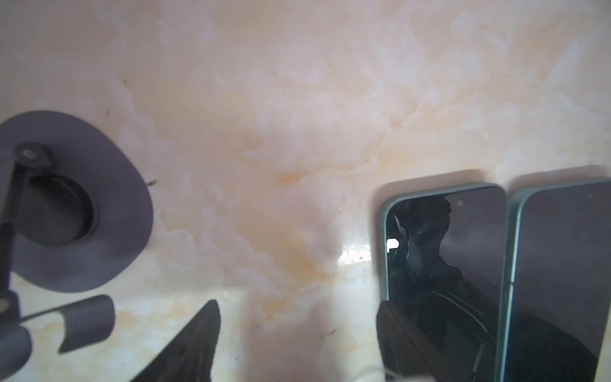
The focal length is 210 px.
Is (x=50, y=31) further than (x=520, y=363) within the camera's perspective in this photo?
No

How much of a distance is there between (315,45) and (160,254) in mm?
130

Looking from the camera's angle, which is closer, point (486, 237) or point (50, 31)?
point (50, 31)

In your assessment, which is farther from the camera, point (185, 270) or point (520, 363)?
point (520, 363)

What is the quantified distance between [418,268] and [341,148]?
0.258 ft

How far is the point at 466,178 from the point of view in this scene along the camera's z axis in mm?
125

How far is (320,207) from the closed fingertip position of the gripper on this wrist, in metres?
0.052

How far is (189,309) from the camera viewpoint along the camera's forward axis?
0.122 metres

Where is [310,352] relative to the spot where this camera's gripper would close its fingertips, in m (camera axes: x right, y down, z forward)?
(0.009, 0.043, 0.040)

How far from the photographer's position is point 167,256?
117 mm

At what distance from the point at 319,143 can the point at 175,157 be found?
7.4cm

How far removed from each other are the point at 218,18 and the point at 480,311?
0.211 meters

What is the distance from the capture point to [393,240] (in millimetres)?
118

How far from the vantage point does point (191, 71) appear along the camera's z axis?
0.104 metres

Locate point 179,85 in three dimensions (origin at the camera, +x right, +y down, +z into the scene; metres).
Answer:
(-0.057, -0.048, 0.104)

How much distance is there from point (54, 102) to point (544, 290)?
0.944 feet

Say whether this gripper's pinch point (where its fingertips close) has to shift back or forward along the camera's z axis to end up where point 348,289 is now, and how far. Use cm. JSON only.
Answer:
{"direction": "forward", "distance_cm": 3.5}

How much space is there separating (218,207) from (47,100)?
9.0cm

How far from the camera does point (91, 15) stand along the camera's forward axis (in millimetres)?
96

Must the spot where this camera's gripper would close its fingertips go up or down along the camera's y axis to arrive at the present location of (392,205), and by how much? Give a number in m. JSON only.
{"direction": "up", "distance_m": 0.044}

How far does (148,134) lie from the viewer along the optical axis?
0.106 m

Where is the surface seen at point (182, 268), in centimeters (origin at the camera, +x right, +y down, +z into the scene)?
(-6.4, 4.0, 11.8)

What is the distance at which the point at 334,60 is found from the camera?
10.8 centimetres

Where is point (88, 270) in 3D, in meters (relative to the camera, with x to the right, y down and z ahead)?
(-0.111, 0.039, 0.114)

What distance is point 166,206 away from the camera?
112mm
